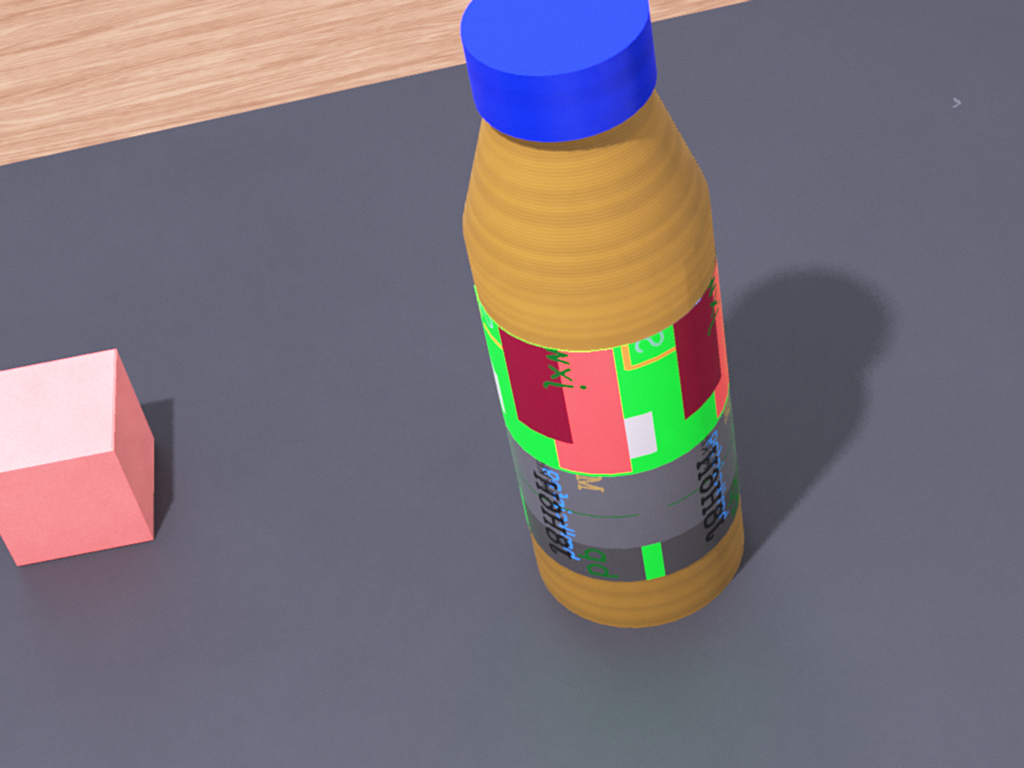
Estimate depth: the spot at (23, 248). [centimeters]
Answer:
49.8 centimeters.
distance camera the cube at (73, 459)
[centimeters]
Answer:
40.2 centimeters.
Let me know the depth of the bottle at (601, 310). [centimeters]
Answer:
32.5 centimeters.
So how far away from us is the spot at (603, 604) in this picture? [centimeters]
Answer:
38.4 centimeters.
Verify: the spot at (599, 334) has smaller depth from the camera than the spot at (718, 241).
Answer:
Yep.
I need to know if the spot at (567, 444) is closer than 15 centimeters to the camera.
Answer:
Nope.
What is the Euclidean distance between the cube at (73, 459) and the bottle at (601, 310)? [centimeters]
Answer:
13.3 centimeters.
